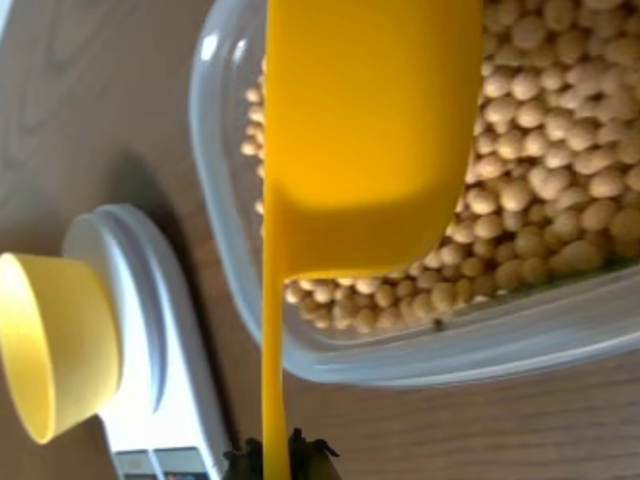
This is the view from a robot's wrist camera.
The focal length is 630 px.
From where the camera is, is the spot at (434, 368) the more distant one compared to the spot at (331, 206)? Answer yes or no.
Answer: yes
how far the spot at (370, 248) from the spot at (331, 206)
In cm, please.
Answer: 1.0
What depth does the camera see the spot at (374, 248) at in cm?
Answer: 10.3
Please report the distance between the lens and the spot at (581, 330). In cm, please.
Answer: 11.6
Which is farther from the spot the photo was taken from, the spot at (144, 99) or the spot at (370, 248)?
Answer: spot at (144, 99)
